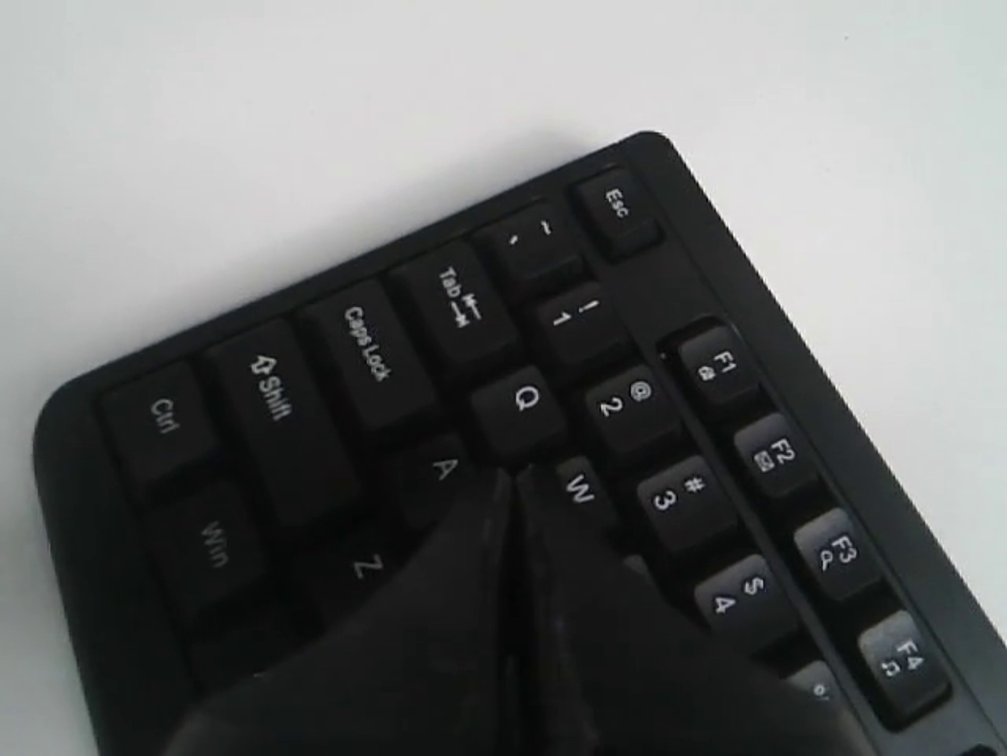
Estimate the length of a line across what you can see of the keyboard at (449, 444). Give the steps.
Actual span ~ 15.3 cm
Edge pixels: (35, 444), (870, 444)
Span in pixels = 870 - 35 = 835 px
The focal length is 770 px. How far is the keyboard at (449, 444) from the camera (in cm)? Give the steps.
Depth = focal length * actual span / span in pixels = 770 * 15.3 / 835 = 14.1 cm
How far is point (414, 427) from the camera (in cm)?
14.0
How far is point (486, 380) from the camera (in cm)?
14.4
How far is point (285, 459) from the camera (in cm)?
13.6
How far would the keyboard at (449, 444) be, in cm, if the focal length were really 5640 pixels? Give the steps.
Depth = focal length * actual span / span in pixels = 5640 * 15.3 / 835 = 103.3 cm
